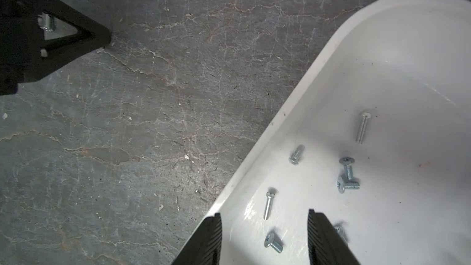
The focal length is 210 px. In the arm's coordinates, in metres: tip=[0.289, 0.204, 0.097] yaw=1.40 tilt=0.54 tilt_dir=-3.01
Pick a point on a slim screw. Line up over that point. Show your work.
Slim screw: at (269, 193)
Going straight down, the gripper lands at: (283, 182)
Offset right in the image ≈ -0.011 m
Offset up in the image ≈ -0.009 m
Image right, in the arm's axes = (cos(yaw), sin(yaw)) = (cos(1.40), sin(1.40)) = (0.170, 0.985)
Image up, in the arm's axes = (-sin(yaw), cos(yaw)) = (-0.985, 0.170)
Move = offset right * image right + offset up * image up = -0.011 * (0.170, 0.985) + (-0.009) * (-0.985, 0.170) = (0.007, -0.012) m
Goal = tip + move = (0.289, 0.204) + (0.007, -0.012) = (0.296, 0.192) m
Distance to move = sqrt(0.007^2 + (-0.012)^2) = 0.014 m
Lined up before moving (within 0.02 m)? 0.014 < 0.02, so yes
